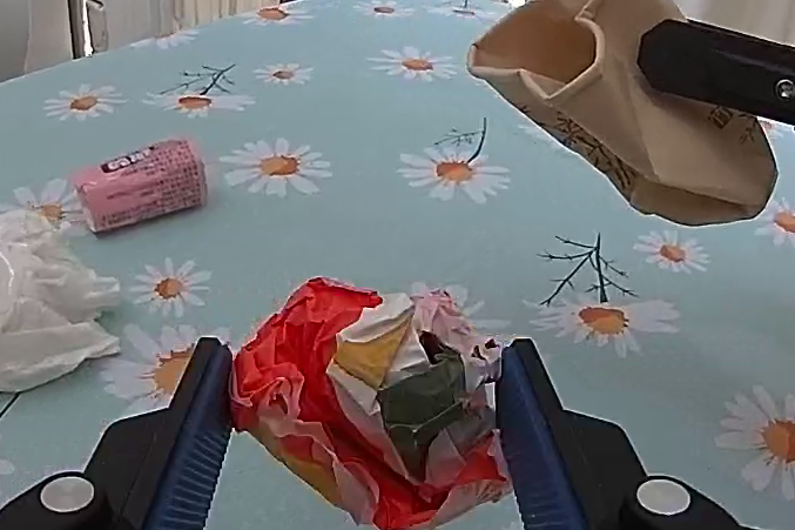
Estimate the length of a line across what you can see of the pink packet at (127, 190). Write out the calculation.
Actual size ≈ 6.2 cm
Opposite edges: (83, 205), (204, 165)
Size in the image = sqrt((204 - 83)^2 + (205 - 165)^2) = 127 px
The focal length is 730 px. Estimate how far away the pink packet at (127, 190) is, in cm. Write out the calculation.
Depth = focal length * actual size / size in the image = 730 * 6.2 / 127 = 35.6 cm
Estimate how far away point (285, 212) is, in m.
0.370
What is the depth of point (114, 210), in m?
0.334
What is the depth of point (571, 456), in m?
0.087
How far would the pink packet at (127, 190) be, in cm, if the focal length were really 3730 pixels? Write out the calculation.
Depth = focal length * actual size / size in the image = 3730 * 6.2 / 127 = 182.1 cm
